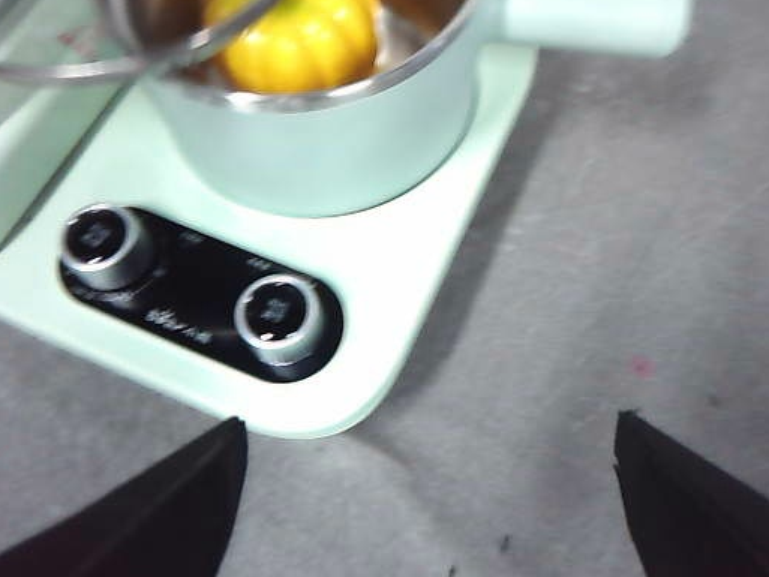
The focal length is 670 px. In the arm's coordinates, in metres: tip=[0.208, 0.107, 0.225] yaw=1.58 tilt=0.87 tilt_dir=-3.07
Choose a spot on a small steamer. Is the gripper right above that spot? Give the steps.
Small steamer: pixel (329, 143)
Spot straight below the gripper: (461, 559)
Offset right in the picture ≈ -0.046 m
Offset up in the picture ≈ 0.136 m
Picture right, in the arm's axes = (cos(yaw), sin(yaw)) = (cos(1.58), sin(1.58)) = (-0.009, 1.000)
Picture up, in the arm's axes = (-sin(yaw), cos(yaw)) = (-1.000, -0.009)
Move = offset right × picture right + offset up × picture up = -0.046 × (-0.009, 1.000) + 0.136 × (-1.000, -0.009) = (-0.136, -0.047) m
Goal = tip + move = (0.208, 0.107) + (-0.136, -0.047) = (0.072, 0.060) m
Distance to move = √((-0.136)² + (-0.047)²) = 0.144 m
Lined up (within 0.02 m)? 0.144 ≥ 0.02, so no
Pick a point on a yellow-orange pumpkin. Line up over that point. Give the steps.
Yellow-orange pumpkin: pixel (299, 23)
Spot straight below the gripper: (461, 559)
Offset right in the picture ≈ -0.065 m
Offset up in the picture ≈ 0.207 m
Picture right, in the arm's axes = (cos(yaw), sin(yaw)) = (cos(1.58), sin(1.58)) = (-0.009, 1.000)
Picture up, in the arm's axes = (-sin(yaw), cos(yaw)) = (-1.000, -0.009)
Move = offset right × picture right + offset up × picture up = -0.065 × (-0.009, 1.000) + 0.207 × (-1.000, -0.009) = (-0.206, -0.067) m
Goal = tip + move = (0.208, 0.107) + (-0.206, -0.067) = (0.002, 0.040) m
Distance to move = √((-0.206)² + (-0.067)²) = 0.217 m
Already lined up (within 0.02 m)? 0.217 ≥ 0.02, so no
